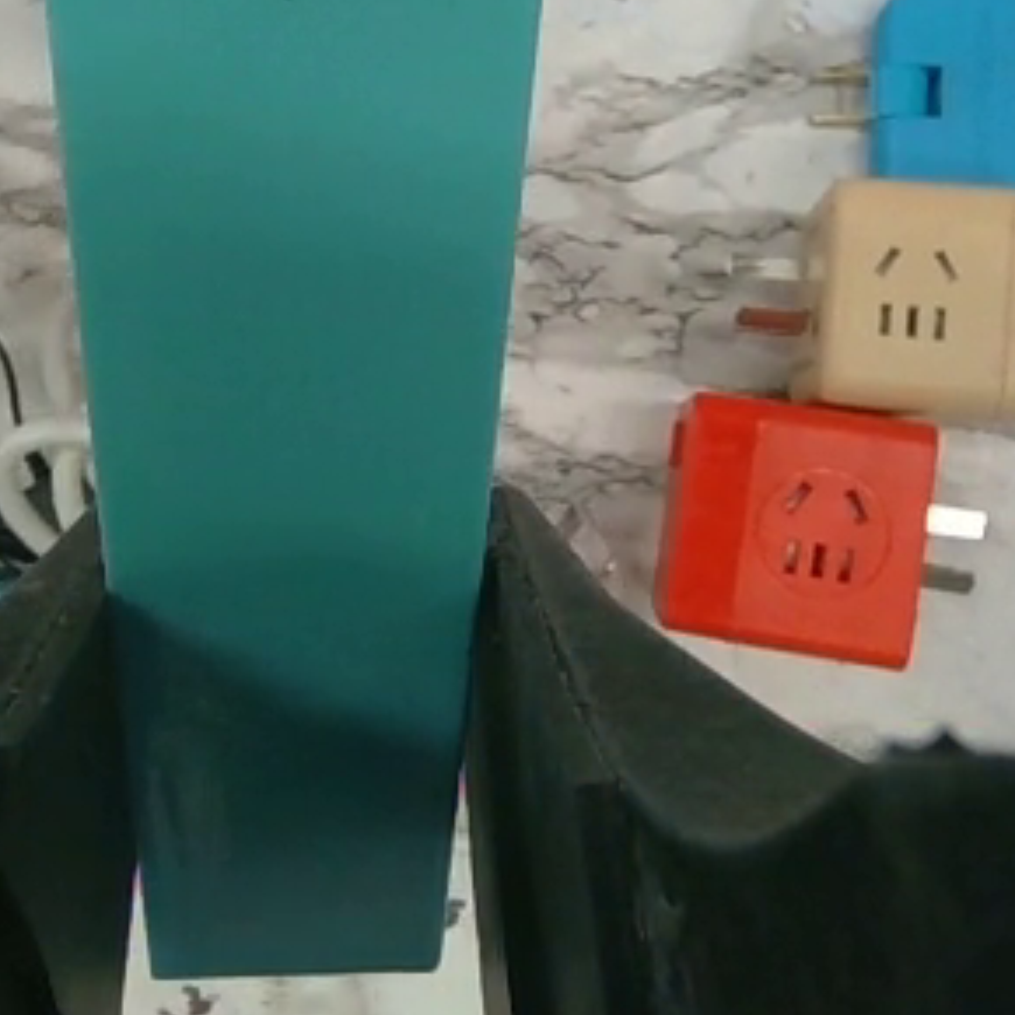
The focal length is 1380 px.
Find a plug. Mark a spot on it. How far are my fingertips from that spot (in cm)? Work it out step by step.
Where the fingertips would meet: pixel (331, 519), depth ~ 14.9 cm
Plug: pixel (806, 512), depth ~ 32.8 cm
Ahead = object depth - fingertip depth = 32.8 - 14.9 = 17.9 cm
Right of the fingertips ~ 10.7 cm
Down from the fingertips ~ 2.2 cm
Total distance = sqrt(ahead**2 + right**2 + down**2) = sqrt(17.9**2 + 10.7**2 + 2.2**2) = 21.0 cm
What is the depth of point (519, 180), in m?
0.094
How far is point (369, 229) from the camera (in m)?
0.096
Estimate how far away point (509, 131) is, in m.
0.092
